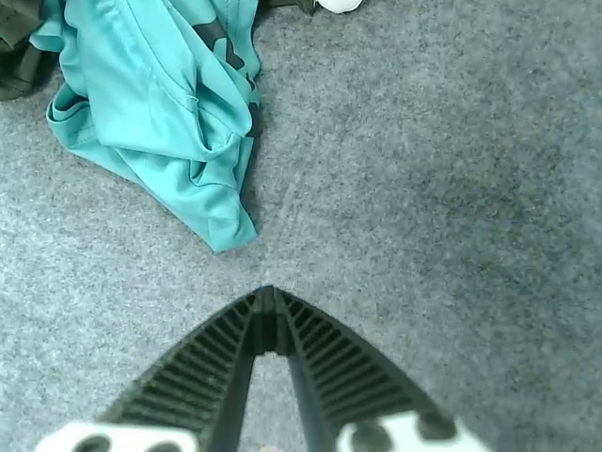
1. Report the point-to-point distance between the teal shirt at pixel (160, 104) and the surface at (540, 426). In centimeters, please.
29.9 cm
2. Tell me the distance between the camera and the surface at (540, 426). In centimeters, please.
26.6 cm
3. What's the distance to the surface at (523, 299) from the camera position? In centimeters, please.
26.6 cm
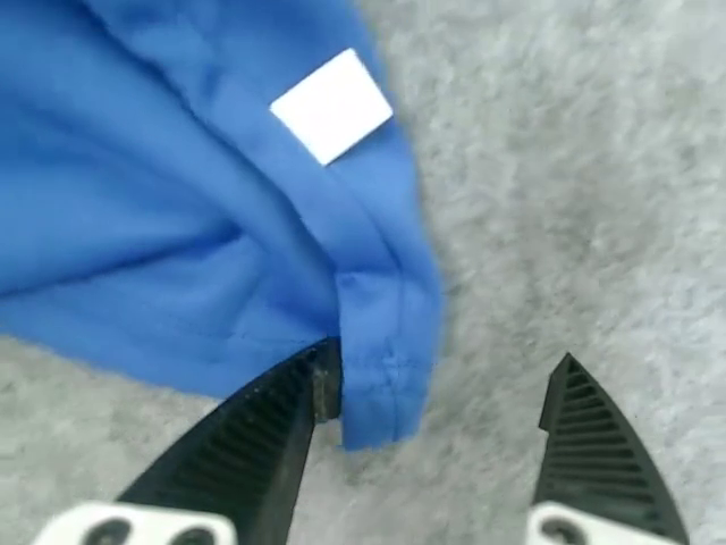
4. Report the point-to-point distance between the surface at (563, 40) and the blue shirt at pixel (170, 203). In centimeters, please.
9.2 cm
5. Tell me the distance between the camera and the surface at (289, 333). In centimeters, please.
12.1 cm
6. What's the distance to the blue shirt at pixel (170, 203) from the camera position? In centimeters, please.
10.6 cm
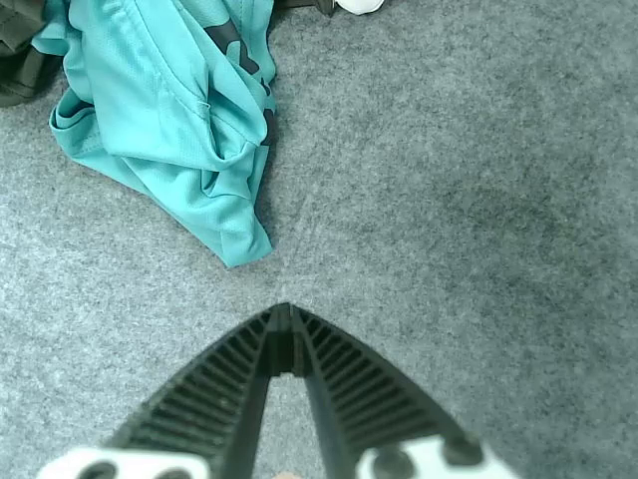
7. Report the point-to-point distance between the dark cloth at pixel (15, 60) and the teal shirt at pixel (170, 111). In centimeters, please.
10.5 cm
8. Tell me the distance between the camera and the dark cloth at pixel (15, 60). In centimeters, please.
25.5 cm
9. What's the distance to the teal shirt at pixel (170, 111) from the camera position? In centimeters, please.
23.2 cm
